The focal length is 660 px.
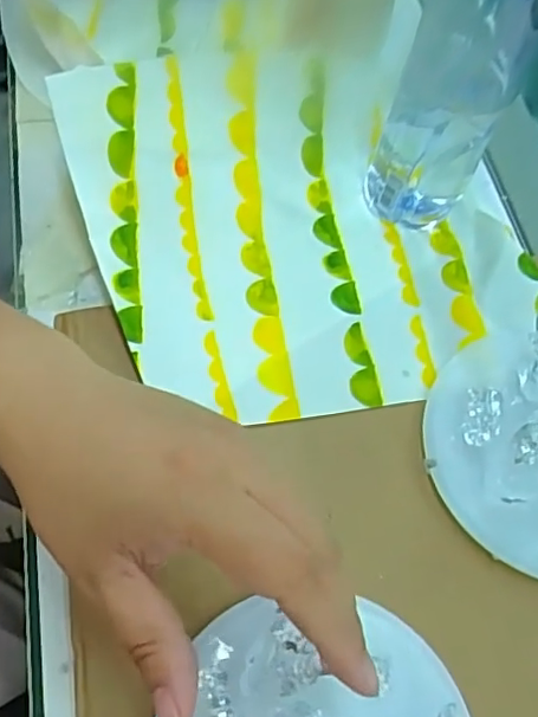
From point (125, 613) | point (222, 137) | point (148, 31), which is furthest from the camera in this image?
point (148, 31)

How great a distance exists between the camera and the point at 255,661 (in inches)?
10.72

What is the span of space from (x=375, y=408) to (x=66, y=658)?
0.188 m

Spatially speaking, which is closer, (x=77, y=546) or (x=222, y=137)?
(x=77, y=546)

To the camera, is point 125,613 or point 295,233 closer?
point 125,613

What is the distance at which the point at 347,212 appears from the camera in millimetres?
410

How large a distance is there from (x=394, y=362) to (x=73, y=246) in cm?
19.3

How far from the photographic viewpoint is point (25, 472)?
0.711ft

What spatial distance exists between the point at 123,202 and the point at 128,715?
252 mm

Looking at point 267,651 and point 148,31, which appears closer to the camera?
point 267,651

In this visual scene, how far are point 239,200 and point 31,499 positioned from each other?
0.741 feet

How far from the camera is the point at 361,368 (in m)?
0.355

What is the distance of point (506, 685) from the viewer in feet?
1.009

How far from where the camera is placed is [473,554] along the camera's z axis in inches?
12.81

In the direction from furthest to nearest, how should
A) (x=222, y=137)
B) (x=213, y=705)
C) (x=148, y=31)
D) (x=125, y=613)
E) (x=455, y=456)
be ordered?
(x=148, y=31) > (x=222, y=137) > (x=455, y=456) > (x=213, y=705) > (x=125, y=613)

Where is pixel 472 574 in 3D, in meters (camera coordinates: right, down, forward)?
(0.096, 0.102, 0.322)

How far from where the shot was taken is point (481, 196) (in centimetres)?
42.5

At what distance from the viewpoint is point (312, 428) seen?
0.336 metres

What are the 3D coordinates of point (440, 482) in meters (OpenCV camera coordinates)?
(0.083, 0.060, 0.330)

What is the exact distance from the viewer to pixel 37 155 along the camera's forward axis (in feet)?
1.323

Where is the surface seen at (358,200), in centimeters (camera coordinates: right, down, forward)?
(5.4, -9.6, 41.0)

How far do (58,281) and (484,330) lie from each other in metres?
0.236

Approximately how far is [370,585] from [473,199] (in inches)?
9.64
